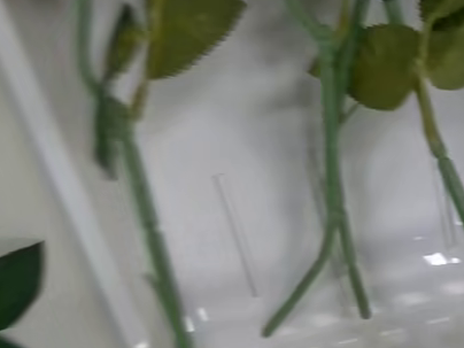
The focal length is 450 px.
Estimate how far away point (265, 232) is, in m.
0.24
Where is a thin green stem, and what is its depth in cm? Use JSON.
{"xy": [167, 290], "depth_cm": 25.1}
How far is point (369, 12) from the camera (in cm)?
20.1
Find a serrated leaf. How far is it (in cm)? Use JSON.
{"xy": [384, 66], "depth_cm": 15.7}
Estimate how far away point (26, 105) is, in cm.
19.7
